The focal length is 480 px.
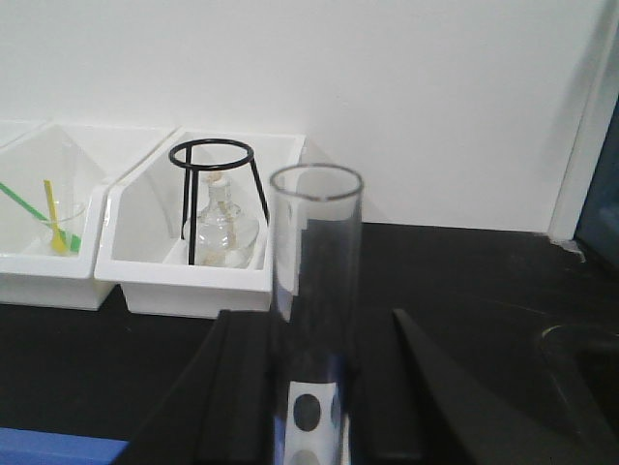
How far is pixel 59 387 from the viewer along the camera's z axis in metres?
0.371

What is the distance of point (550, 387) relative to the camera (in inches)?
15.17

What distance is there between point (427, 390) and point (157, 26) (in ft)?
1.804

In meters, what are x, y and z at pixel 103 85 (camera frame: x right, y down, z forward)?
(-0.243, -0.157, 0.573)

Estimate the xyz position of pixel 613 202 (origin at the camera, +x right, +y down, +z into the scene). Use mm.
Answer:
(349, -16, 547)

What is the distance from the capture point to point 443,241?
58.6 centimetres

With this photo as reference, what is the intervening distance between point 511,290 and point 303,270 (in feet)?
1.529

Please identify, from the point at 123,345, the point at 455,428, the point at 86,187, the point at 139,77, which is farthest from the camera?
the point at 86,187

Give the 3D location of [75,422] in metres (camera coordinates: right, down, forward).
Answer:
(-0.165, 0.147, 0.344)

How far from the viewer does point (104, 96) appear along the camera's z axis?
579mm

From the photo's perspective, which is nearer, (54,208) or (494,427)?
(494,427)

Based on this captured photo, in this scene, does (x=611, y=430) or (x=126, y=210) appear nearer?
(x=611, y=430)

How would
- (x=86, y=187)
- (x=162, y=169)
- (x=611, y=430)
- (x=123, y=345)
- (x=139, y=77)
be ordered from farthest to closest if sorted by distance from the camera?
(x=86, y=187) → (x=139, y=77) → (x=162, y=169) → (x=123, y=345) → (x=611, y=430)

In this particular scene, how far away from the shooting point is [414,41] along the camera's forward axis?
0.521 metres

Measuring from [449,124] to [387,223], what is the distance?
0.147m

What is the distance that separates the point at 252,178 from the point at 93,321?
0.204 m

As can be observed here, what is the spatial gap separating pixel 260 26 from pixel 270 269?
0.284 m

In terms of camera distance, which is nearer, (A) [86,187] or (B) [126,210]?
(B) [126,210]

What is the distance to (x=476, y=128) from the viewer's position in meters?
0.559

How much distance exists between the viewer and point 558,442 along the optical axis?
66 millimetres

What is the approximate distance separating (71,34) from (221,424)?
589mm

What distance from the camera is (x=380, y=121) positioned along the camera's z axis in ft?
1.854

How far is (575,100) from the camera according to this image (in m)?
0.536
